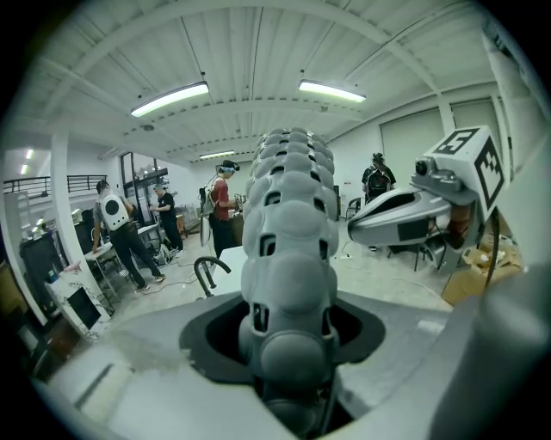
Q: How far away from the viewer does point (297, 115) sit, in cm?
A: 253.9 centimetres
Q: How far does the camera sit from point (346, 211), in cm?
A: 348.6 centimetres
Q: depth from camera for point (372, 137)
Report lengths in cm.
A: 241.8 centimetres
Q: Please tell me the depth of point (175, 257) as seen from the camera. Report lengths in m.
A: 2.337 metres
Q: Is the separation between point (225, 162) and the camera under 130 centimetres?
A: No
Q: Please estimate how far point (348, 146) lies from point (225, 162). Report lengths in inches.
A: 135.9 inches
